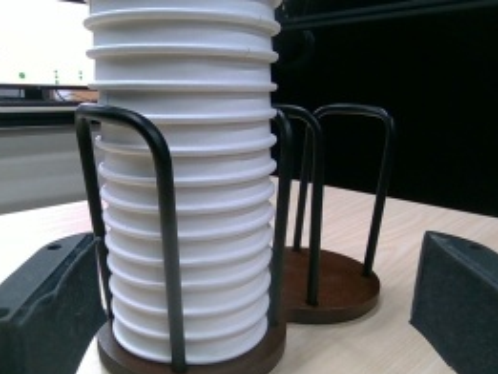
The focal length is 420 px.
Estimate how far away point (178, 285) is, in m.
0.18
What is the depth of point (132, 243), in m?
0.19
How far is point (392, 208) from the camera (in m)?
0.52
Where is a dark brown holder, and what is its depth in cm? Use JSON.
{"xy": [332, 285], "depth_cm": 29.0}
